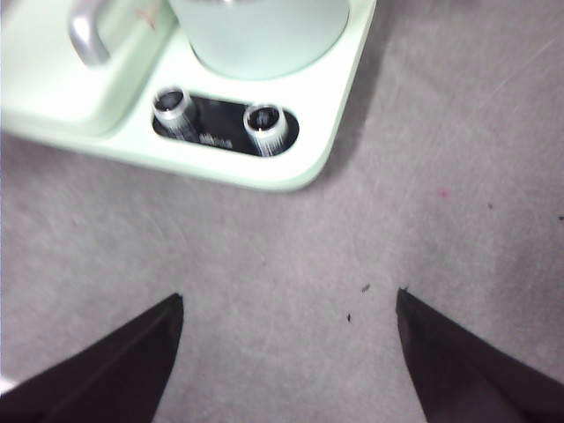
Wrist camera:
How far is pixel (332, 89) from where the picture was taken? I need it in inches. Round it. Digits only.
13
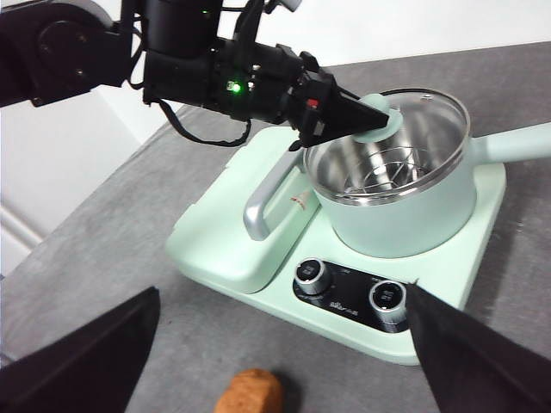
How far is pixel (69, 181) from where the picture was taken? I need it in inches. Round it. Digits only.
59
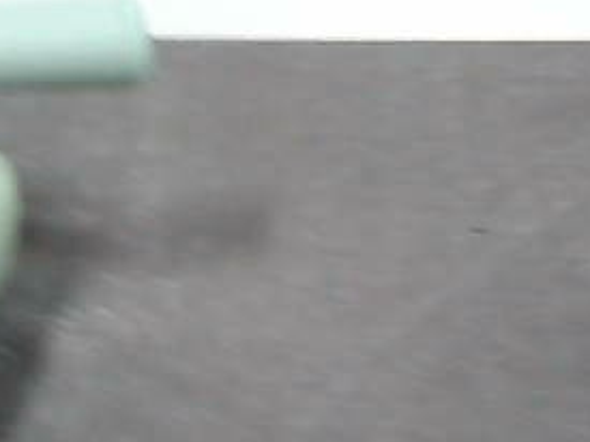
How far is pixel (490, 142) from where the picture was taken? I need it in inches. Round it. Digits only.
22
